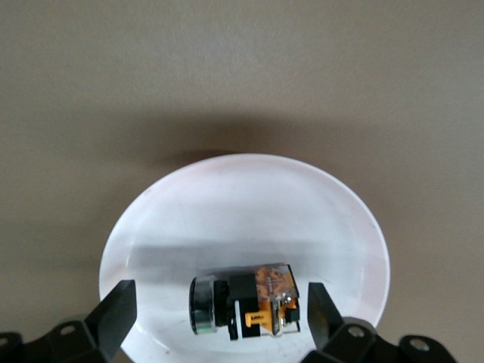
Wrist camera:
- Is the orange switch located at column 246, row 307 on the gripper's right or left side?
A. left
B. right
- B.
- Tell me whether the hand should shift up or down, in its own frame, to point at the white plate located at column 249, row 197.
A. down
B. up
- B.
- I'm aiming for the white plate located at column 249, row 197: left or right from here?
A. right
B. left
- A.
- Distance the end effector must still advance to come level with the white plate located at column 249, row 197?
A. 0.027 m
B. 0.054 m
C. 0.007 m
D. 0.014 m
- A.
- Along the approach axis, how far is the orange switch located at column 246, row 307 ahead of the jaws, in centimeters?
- 0.6 cm.
